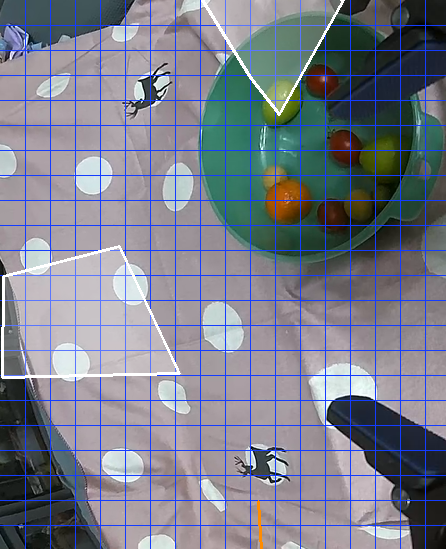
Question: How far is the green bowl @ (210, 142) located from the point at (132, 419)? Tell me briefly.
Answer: Best guess: 18.1 inches.

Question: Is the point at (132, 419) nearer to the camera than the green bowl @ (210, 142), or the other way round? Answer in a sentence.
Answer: The nearer one is the green bowl @ (210, 142).

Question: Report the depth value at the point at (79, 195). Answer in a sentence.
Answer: The point at (79, 195) sits about 20.9 inches away.

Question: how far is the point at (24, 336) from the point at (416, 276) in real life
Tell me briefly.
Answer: Estimated: 23.9 inches.

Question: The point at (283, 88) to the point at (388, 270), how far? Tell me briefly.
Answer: About 7.7 inches, straight-line.

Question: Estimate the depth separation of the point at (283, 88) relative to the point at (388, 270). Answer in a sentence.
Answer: The point at (283, 88) is 1.6 inches farther back.

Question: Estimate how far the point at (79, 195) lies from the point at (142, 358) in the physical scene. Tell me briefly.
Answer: Around 11.8 inches, point to point.

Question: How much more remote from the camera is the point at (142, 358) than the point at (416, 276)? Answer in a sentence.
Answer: I'd say 12.0 inches.

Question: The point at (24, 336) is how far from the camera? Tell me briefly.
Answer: About 20.6 inches.

